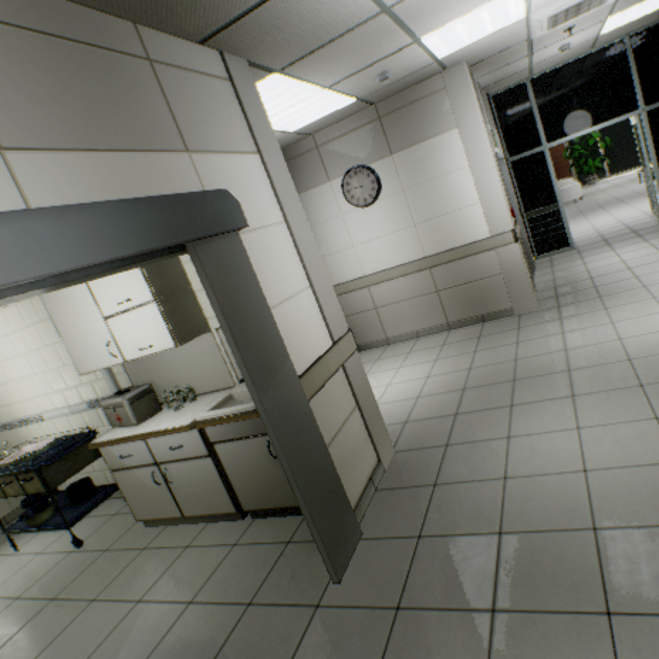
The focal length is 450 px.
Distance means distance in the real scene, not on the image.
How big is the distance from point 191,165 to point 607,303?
4931 mm

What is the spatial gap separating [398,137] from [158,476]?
192 inches

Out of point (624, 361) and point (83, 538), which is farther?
point (83, 538)

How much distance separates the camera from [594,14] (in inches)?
206

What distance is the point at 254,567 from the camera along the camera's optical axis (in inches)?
127

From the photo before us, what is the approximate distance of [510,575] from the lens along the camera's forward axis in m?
2.30

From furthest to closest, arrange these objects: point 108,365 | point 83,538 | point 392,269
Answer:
point 392,269
point 83,538
point 108,365

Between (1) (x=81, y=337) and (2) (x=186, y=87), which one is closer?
(2) (x=186, y=87)

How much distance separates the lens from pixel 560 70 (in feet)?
24.8

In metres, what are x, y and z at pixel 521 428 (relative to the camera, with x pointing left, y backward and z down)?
(-1.52, -3.48, 0.77)

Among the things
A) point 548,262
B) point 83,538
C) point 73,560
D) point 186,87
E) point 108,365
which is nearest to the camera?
point 186,87

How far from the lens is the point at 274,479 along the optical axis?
11.5 feet

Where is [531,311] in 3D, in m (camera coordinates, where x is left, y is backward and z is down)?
(-2.76, -5.96, -0.25)

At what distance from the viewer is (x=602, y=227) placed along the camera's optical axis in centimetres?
929

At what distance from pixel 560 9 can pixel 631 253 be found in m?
3.97

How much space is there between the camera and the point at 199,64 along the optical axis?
2.84m

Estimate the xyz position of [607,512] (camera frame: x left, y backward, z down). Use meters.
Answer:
(-1.53, -2.41, 1.00)

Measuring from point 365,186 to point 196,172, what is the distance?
406 centimetres

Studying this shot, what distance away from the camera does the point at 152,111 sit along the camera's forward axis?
94.9 inches

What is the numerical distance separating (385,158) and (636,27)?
4998 mm

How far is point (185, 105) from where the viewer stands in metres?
2.64

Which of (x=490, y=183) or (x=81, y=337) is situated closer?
(x=81, y=337)

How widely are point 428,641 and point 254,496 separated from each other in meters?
1.82
